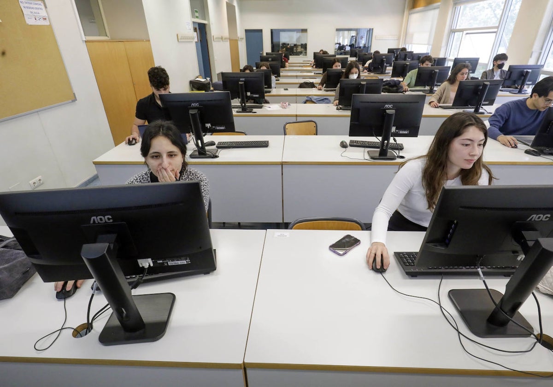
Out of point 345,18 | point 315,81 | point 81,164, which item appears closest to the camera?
point 81,164

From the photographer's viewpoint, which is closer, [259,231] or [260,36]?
[259,231]

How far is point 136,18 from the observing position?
4.19 m

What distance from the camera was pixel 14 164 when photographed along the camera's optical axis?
2.53 metres

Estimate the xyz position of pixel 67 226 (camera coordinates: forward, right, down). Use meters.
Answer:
(0.81, -0.60, 0.10)

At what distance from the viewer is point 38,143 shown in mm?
2768

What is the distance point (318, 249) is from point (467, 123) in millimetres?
882

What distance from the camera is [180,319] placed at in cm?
97

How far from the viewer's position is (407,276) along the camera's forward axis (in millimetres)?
1127

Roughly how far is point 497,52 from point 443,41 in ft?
8.51

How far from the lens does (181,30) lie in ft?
18.3

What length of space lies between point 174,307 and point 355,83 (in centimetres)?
301

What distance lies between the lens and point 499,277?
1.13 metres

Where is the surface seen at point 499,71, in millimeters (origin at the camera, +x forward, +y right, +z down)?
(4934, 3914, -2141)

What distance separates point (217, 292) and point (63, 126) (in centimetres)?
310

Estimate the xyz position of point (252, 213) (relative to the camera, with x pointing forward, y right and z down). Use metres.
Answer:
(2.47, -0.21, 0.17)

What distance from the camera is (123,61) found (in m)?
3.93

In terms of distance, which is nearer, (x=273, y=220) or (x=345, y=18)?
(x=273, y=220)

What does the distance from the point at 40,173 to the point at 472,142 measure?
3.56 metres

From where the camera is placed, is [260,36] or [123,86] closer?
[123,86]

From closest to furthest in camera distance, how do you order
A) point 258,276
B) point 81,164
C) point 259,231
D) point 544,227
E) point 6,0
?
point 544,227, point 258,276, point 259,231, point 6,0, point 81,164

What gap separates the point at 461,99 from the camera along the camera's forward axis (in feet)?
11.0

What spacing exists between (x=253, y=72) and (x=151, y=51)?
2.08 metres
